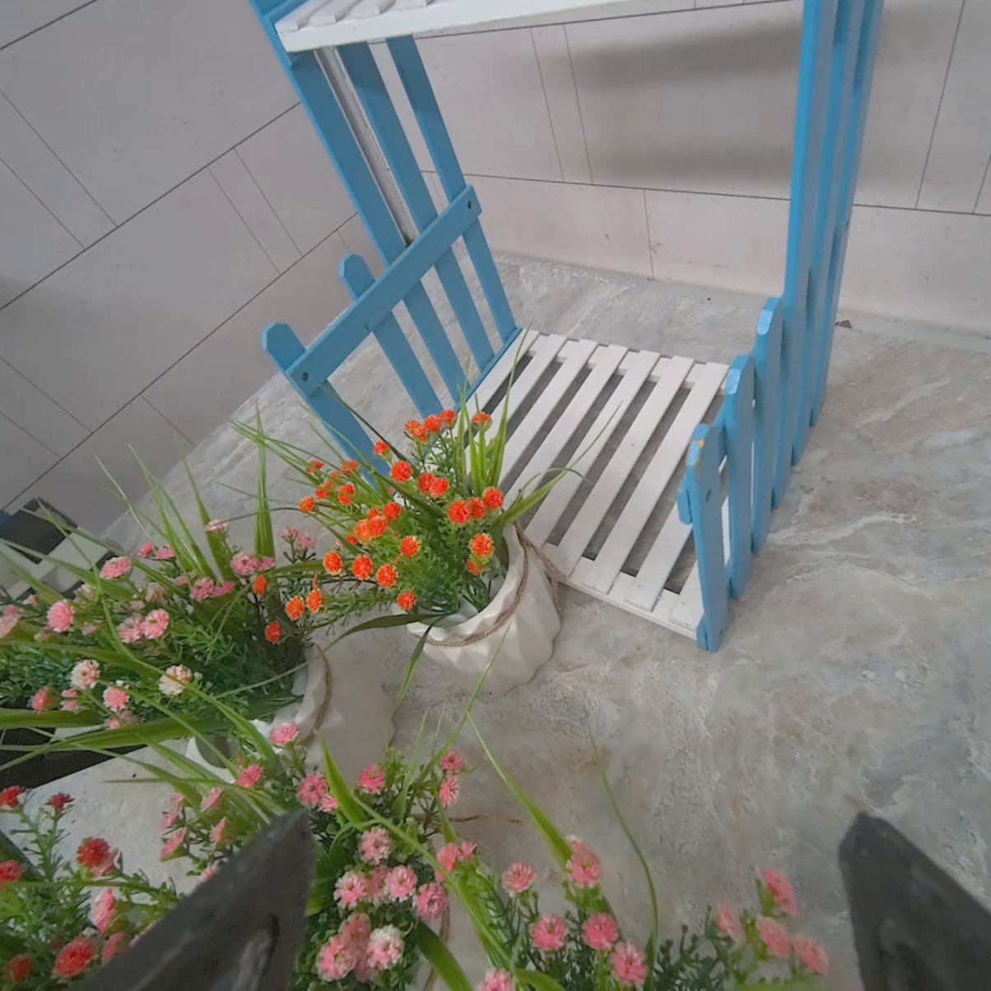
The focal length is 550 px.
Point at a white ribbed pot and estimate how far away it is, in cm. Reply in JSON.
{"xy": [504, 637], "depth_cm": 32.6}
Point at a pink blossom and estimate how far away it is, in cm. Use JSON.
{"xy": [597, 926], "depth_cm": 16.0}
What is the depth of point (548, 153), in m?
0.555
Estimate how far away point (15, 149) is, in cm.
51.1
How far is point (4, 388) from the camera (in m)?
0.558
